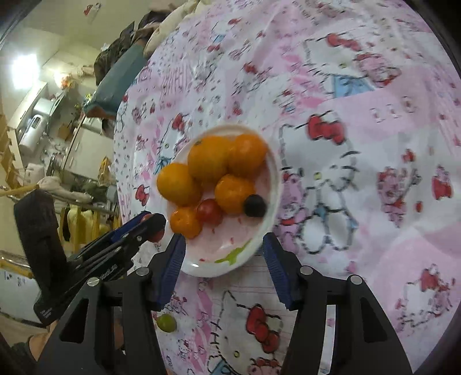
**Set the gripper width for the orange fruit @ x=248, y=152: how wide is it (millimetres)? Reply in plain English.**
Somewhere near 35 millimeters.

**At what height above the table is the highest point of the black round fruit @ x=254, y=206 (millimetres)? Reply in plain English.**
Its top is 18 millimeters up.

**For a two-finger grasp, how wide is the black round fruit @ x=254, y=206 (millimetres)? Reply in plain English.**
About 23 millimeters.

